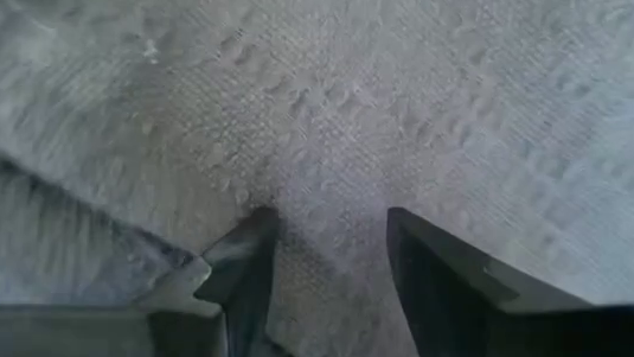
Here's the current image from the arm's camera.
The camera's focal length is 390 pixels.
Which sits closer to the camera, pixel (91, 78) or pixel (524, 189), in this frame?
pixel (91, 78)
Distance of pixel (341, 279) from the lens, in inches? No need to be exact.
about 5 inches
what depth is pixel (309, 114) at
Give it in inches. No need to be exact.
about 4 inches
